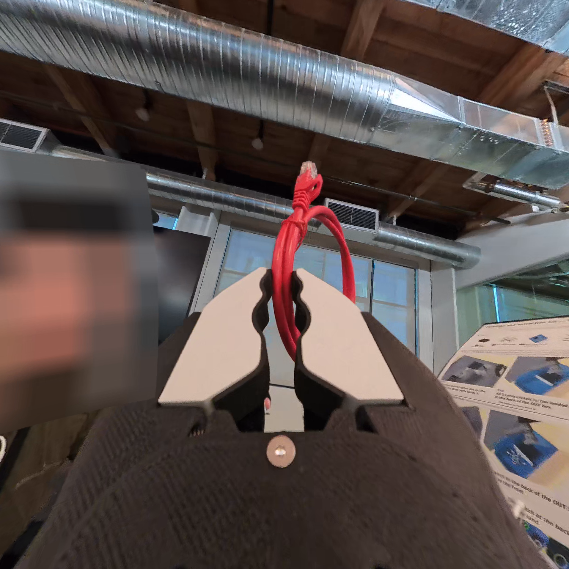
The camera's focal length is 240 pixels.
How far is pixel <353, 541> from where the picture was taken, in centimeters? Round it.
4
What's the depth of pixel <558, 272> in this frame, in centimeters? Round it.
304
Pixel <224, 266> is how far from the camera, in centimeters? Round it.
339
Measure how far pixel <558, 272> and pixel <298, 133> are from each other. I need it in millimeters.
3670
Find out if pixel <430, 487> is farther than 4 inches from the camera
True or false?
false
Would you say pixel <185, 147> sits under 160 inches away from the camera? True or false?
true
